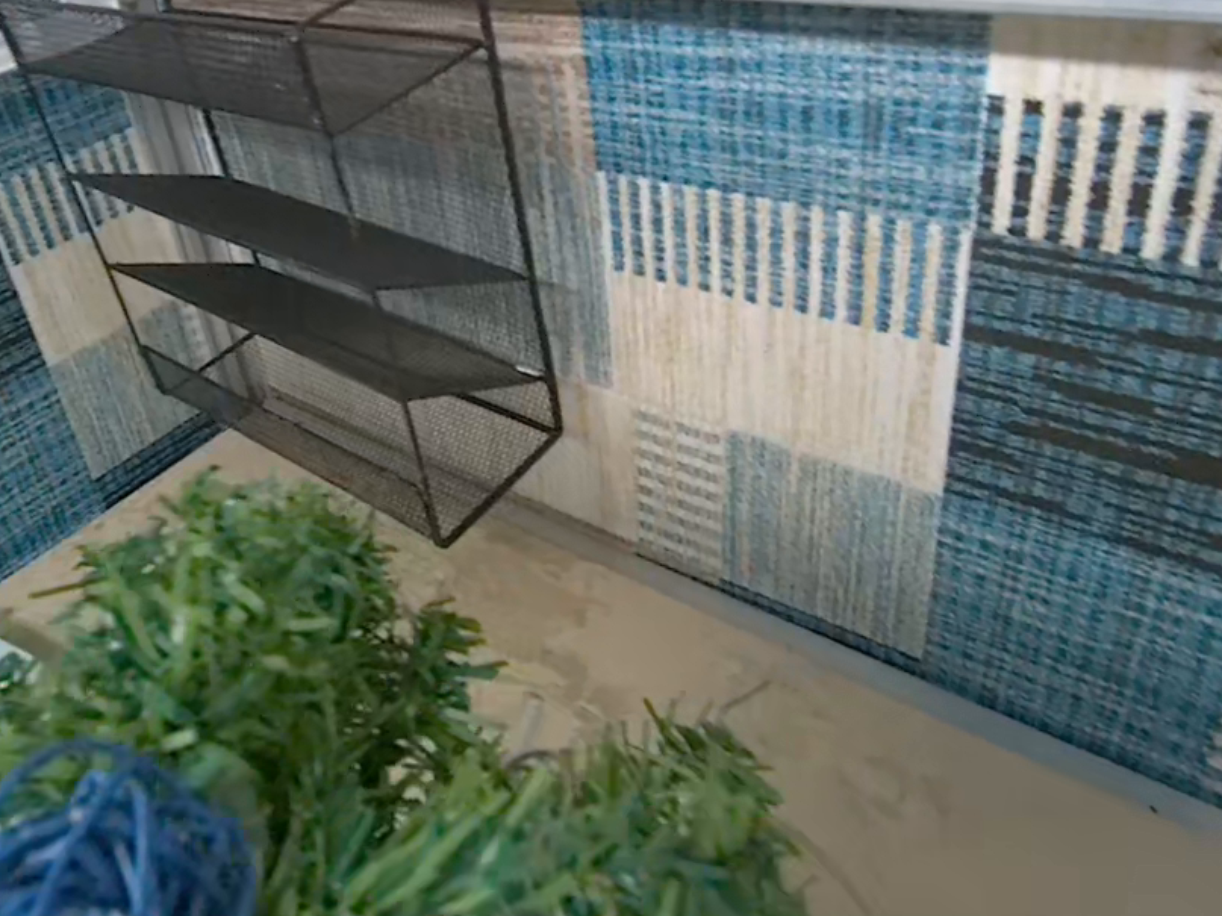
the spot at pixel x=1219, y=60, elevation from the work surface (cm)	33.2
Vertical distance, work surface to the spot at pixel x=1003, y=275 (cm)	23.2
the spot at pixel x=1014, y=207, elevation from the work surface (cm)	26.4
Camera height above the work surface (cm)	47.2
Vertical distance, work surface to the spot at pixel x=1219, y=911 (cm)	0.0
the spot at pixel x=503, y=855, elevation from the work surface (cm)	32.1
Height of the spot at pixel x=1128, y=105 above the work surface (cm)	31.3
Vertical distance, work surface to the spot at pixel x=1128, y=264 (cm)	24.6
